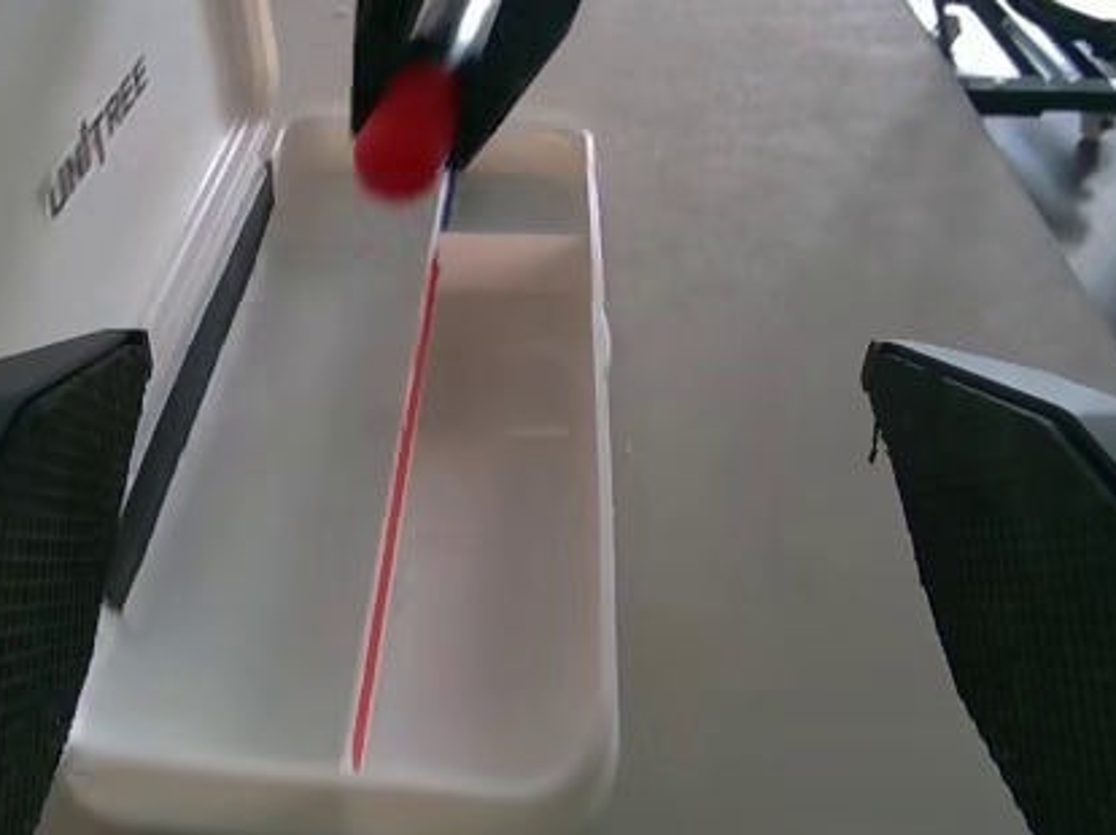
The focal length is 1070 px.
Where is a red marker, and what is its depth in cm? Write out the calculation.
Position in the image: (416, 127)
Edge pixels: (377, 198), (442, 68)
Span in the image = sqrt((442 - 377)**2 + (198 - 68)**2) = 145 px
True span ~ 2.9 cm
Distance from the camera = focal length * true span / span in the image = 1070 * 2.9 / 145 = 21.4 cm
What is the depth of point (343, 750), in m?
0.161
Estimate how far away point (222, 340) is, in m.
0.240
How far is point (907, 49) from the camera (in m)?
0.365
